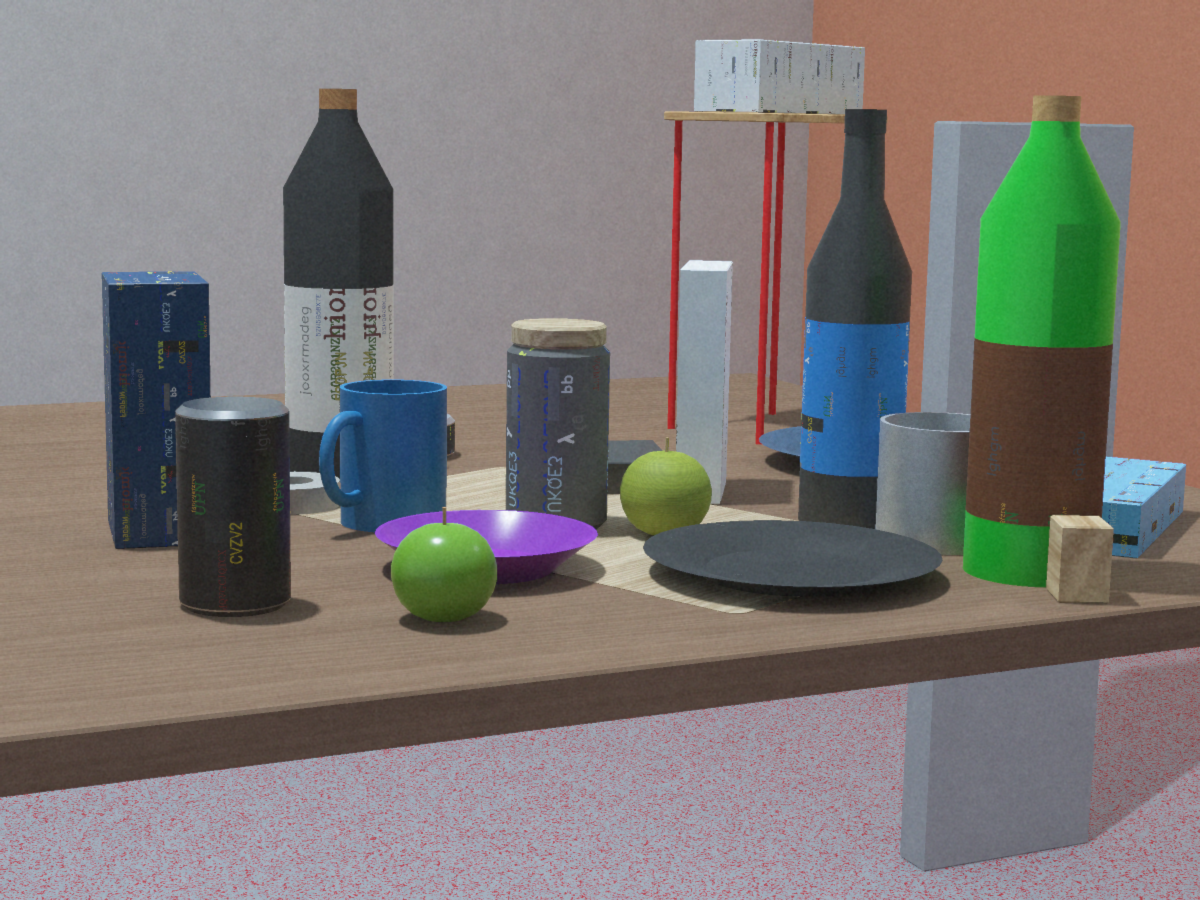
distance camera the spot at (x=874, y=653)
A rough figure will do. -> 4 feet
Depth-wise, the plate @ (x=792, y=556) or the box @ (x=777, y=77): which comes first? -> The plate
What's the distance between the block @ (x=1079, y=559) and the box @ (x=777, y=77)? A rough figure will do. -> 2 feet
